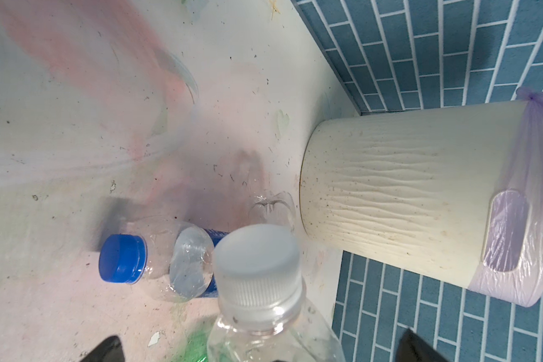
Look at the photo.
> How much distance separates the camera from the blue-capped bottle @ (173, 261)? Measure in centimetres. A rough figure will do.
about 22cm
> I need to line up with the blue-capped bottle @ (173, 261). How far sideways? Measure in centimetres. A rough figure will do.
left: 6cm
